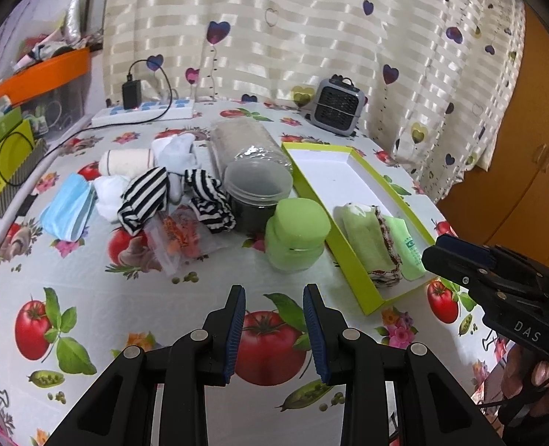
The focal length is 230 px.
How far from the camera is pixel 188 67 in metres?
0.466

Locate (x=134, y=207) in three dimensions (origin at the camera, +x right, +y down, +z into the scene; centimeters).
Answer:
(-13.5, -1.7, 19.1)

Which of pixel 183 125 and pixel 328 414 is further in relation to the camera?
pixel 183 125

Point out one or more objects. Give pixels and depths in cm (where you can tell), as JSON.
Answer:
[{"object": "white sock", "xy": [175, 151], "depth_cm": 24.1}, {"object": "cream roll", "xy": [126, 160], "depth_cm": 24.1}, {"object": "table", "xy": [133, 299], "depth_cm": 17.0}, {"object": "striped cloths", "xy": [145, 200], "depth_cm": 19.9}, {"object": "clear jar", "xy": [256, 187]}, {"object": "small heater", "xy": [340, 106], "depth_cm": 48.9}]

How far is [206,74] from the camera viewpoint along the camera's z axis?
489 millimetres

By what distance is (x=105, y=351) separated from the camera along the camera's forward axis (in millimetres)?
129

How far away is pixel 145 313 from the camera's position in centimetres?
16.4

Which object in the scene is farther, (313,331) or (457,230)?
(457,230)

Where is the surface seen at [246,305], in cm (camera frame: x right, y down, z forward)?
(-2.5, 7.3, 19.3)

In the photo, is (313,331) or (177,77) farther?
(177,77)

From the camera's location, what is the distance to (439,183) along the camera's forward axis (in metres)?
0.811

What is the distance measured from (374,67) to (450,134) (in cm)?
46.0

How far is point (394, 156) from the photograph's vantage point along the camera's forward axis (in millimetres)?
646

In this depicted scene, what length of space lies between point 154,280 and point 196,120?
0.387m

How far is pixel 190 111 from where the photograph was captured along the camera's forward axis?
44.1cm

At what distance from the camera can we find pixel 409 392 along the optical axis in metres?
0.049

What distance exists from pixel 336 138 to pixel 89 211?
0.534 m

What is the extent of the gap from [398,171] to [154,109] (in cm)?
57.5
